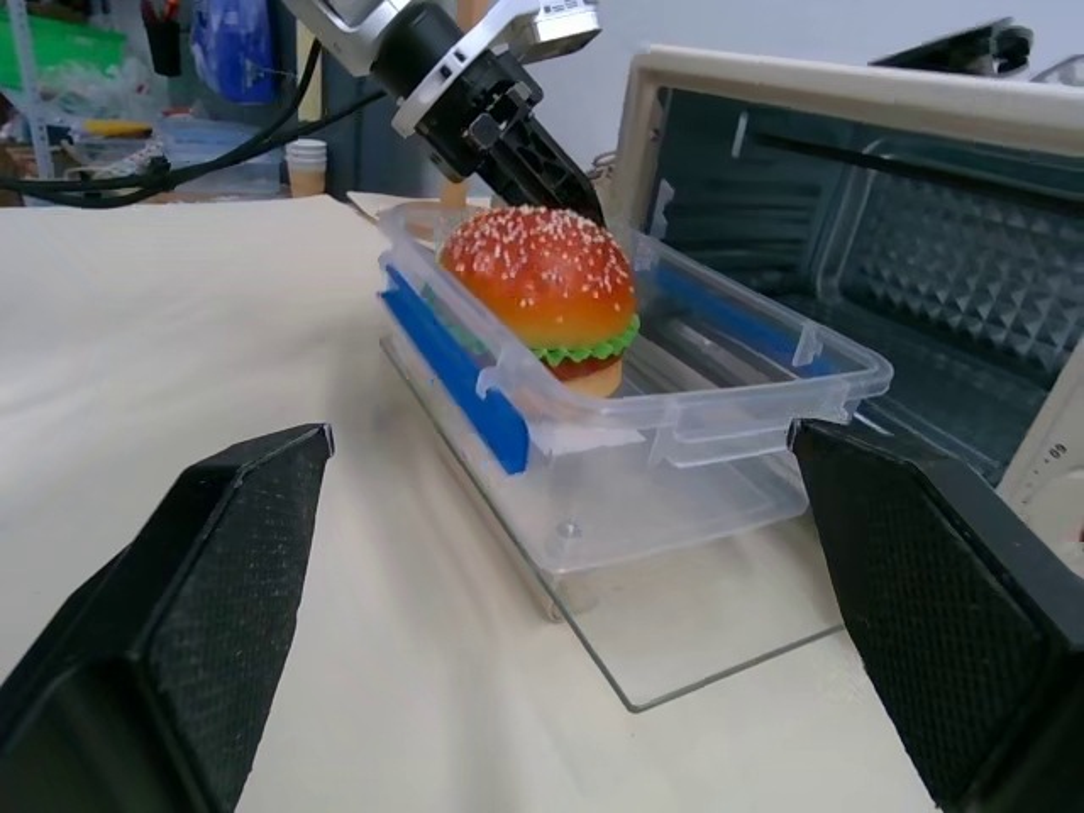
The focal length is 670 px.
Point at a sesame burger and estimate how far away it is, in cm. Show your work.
Position in the image: (547, 270)
Opposite edges: (487, 212), (626, 348)
Size in the image = √((626 − 487)² + (348 − 212)²) = 194 px
Physical size ≈ 8.5 cm
Distance from the camera = focal length × physical size / size in the image = 670 × 8.5 / 194 = 29.4 cm
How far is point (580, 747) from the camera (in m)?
0.20
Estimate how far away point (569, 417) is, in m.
0.18
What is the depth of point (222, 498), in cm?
7.0
